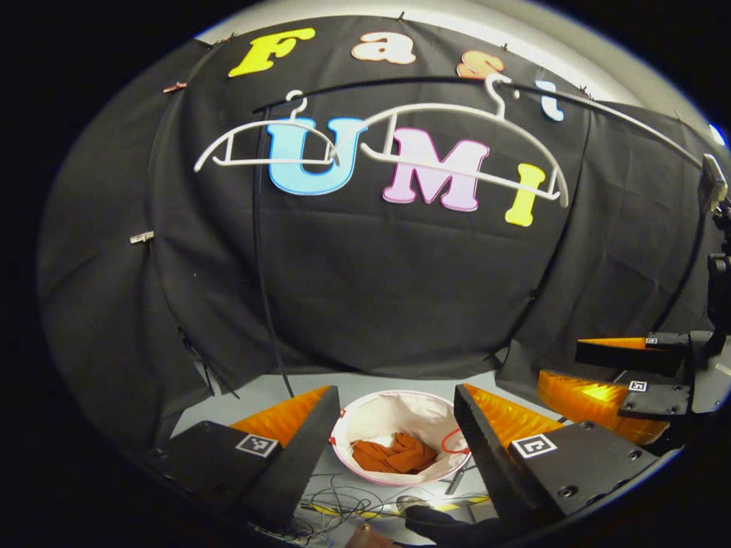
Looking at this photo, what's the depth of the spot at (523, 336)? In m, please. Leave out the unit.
1.007
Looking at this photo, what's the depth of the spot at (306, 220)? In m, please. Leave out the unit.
0.775
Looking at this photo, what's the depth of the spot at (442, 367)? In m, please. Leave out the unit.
1.221
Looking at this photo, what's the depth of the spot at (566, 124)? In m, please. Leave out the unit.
0.524
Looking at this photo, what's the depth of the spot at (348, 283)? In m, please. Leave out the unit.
0.912
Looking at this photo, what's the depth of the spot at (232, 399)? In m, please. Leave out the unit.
1.005
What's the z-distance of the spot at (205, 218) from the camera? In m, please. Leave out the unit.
0.737
